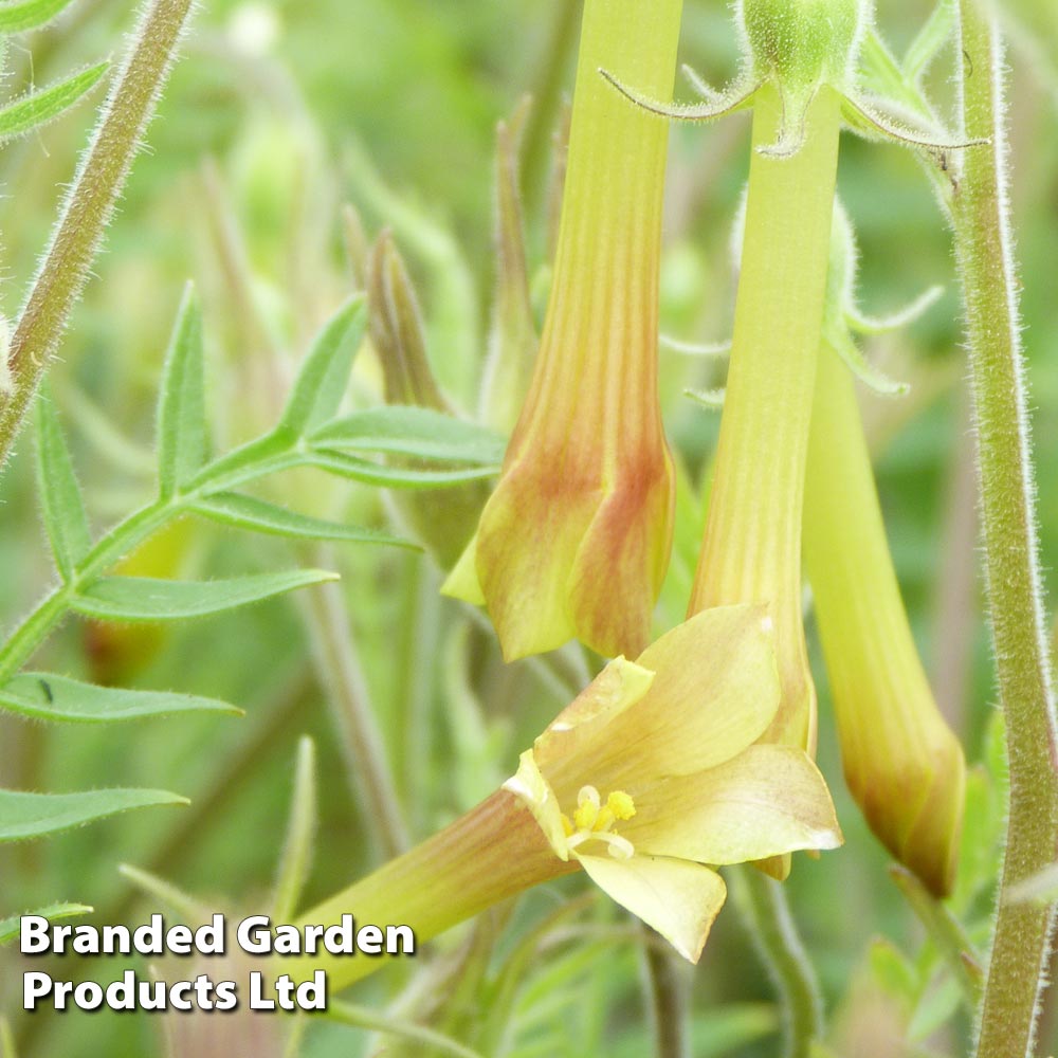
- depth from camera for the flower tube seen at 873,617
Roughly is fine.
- approx. 13 cm
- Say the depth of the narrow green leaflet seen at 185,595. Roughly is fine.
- approx. 12 cm
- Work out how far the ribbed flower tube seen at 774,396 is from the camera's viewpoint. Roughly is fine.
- approx. 12 cm
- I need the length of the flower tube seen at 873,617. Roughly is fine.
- approx. 4 cm
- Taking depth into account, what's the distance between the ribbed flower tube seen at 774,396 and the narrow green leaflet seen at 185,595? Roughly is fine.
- approx. 3 cm
